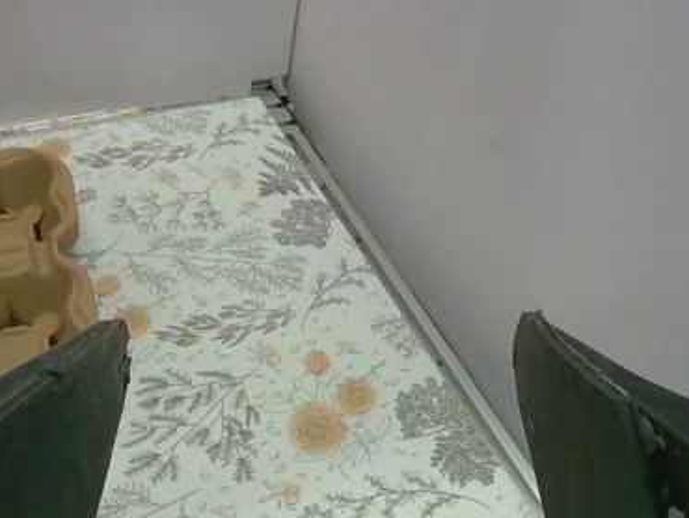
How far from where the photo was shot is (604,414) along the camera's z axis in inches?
4.03

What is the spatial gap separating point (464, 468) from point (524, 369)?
400 mm

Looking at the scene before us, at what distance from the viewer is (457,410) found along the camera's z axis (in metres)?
0.551

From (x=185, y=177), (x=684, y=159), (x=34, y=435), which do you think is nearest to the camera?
(x=34, y=435)

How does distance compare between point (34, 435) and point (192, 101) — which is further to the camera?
point (192, 101)

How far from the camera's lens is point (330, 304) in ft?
1.944

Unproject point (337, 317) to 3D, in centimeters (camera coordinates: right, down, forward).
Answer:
(-0.6, 4.7, 58.6)

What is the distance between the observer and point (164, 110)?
2.336 feet

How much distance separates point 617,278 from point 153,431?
1.038 ft

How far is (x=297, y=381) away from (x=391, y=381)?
7.3 cm

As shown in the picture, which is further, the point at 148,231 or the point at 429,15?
the point at 148,231

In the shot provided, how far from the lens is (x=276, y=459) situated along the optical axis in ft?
1.628

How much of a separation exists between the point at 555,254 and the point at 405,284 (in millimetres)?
176

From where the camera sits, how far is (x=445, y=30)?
0.539 meters

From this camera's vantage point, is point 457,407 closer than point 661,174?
No

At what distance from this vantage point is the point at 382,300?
0.606 metres

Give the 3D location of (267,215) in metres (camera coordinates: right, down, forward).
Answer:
(-0.068, -0.039, 0.643)

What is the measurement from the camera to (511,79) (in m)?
0.493

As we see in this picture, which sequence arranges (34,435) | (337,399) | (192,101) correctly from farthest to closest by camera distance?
(192,101)
(337,399)
(34,435)

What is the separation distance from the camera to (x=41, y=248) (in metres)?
0.502

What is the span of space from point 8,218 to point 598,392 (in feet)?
1.769

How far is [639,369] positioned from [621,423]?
39.0cm

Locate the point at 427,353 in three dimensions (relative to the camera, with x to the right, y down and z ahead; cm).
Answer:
(6.5, 7.4, 58.0)
